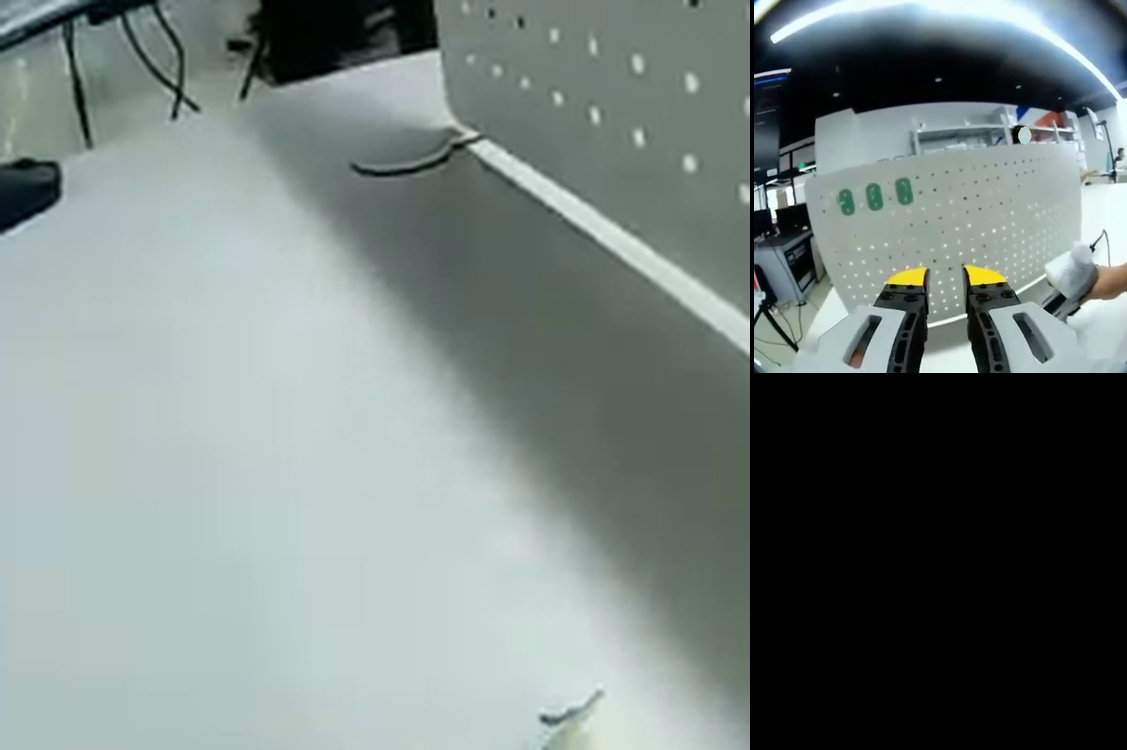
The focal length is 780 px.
[request] For the point at (476,277) and the thin green hook at (556,722), which is farther from the camera?
[reply] The point at (476,277)
[request] How far does the camera sit from the white table at (90,571)? [cm] Round it.
[reply] About 19 cm
[request] Please tell me the depth of the point at (594,306) as seen from the camera. [cm] Round it.
[reply] About 25 cm
[request] Which is the far one, the point at (476,133) or the point at (141,626)?
[reply] The point at (476,133)
[request] What's the camera's distance to the point at (116,523)? [cm] Round it.
[reply] About 21 cm
[request] Where along the depth axis is the point at (733,42), counting from the camera? [cm] Round it.
[reply] About 17 cm
[request] The point at (439,585) is how far from the camera? [cm] Round it.
[reply] About 17 cm
